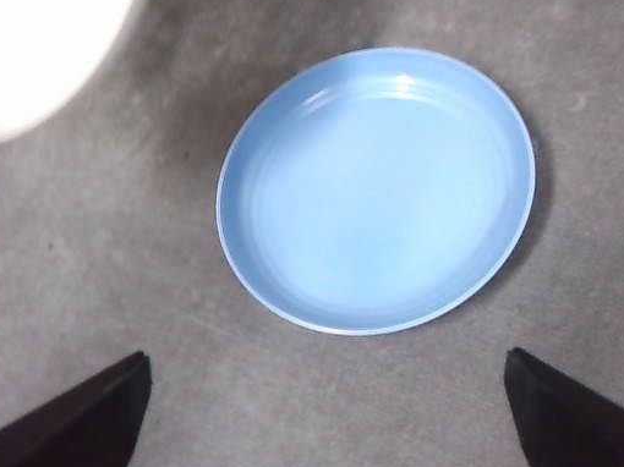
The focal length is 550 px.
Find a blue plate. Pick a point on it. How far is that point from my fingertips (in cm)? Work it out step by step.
Where the fingertips would meet: at (332, 367), depth: about 12.3 cm
Blue plate: at (377, 188), depth: about 36.2 cm
Ahead = object depth - fingertip depth = 36.2 - 12.3 = 23.9 cm
Right of the fingertips: about 3.2 cm
Down from the fingertips: about -6.0 cm
Total distance = sqrt(ahead^2 + right^2 + down^2) = sqrt(23.9^2 + 3.2^2 + (-6.0)^2) = 24.8 cm
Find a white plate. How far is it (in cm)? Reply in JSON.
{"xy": [26, 28], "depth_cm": 30.6}
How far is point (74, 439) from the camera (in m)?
0.092
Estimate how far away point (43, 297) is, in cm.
39.8
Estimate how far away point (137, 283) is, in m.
0.383
